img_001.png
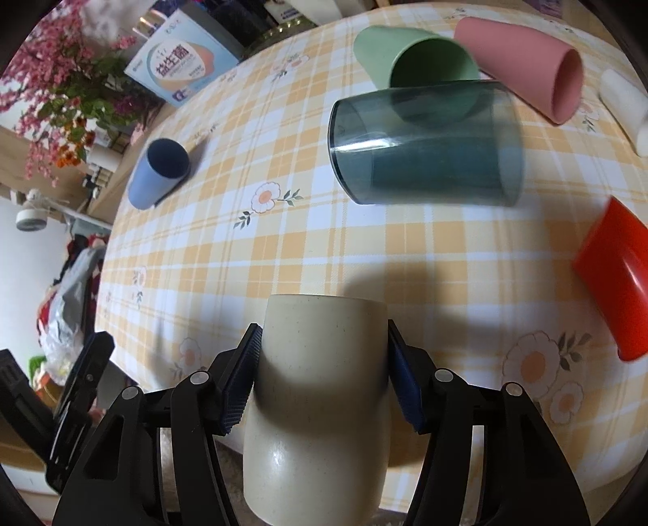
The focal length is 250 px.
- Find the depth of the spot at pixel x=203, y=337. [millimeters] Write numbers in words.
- two hundred two millimetres
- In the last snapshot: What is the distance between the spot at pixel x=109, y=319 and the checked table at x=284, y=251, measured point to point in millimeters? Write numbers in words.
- four hundred thirty millimetres
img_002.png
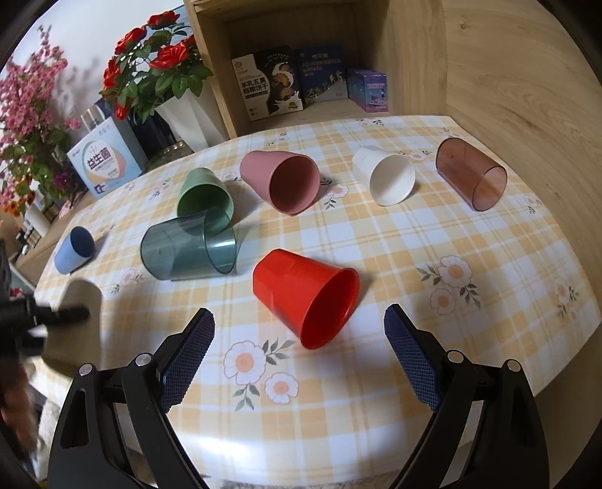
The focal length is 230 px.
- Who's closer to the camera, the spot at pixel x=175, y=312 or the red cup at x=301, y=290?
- the red cup at x=301, y=290
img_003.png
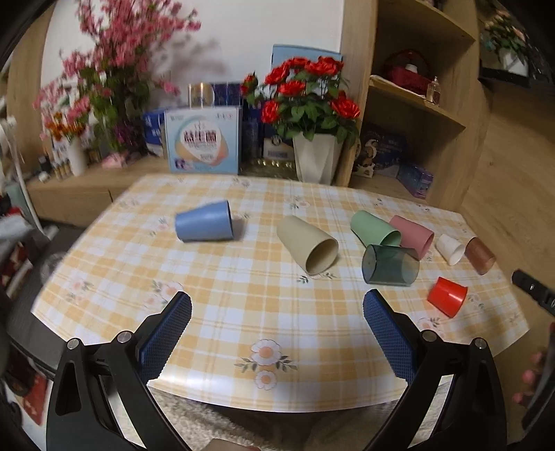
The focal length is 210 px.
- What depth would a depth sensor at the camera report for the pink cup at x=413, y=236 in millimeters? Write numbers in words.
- three hundred ninety millimetres
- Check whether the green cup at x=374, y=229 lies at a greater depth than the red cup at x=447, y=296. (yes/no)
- yes
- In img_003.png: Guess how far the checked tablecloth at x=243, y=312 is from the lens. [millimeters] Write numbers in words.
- two hundred eighty-eight millimetres
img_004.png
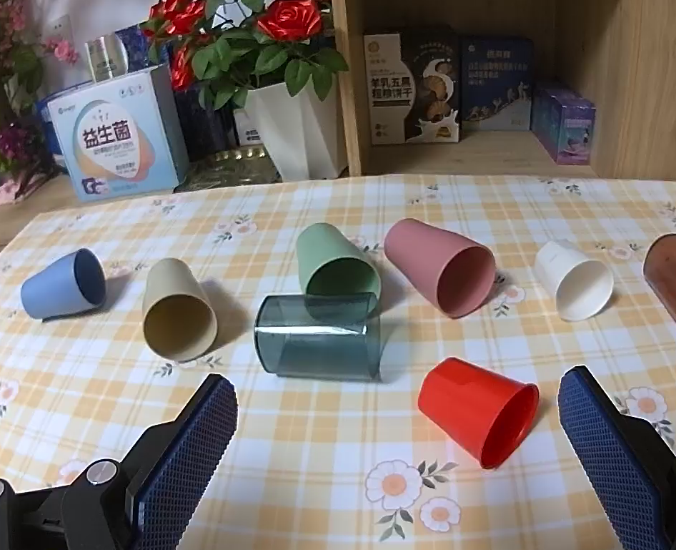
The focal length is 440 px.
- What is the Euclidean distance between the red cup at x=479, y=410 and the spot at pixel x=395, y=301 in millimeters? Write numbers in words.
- one hundred ninety millimetres
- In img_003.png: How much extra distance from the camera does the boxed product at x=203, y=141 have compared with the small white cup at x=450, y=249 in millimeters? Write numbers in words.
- two hundred seventy-nine millimetres
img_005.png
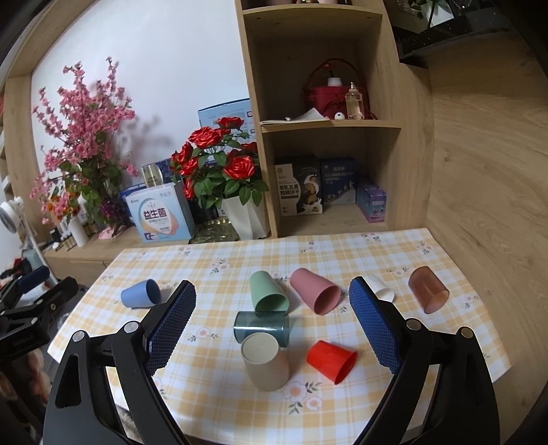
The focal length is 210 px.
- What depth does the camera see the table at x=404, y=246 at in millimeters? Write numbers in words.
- five hundred fifty millimetres
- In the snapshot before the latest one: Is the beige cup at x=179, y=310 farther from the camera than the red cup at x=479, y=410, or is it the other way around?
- the beige cup
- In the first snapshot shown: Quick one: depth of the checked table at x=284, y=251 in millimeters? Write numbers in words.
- one hundred eighty-two millimetres
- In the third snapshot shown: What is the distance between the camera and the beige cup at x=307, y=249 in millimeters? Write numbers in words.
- three hundred twenty-four millimetres
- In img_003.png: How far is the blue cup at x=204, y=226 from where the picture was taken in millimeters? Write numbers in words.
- three hundred sixty-seven millimetres
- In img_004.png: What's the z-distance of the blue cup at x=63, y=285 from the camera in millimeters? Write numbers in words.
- four hundred forty-two millimetres
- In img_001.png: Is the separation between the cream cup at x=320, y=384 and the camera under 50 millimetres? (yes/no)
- no
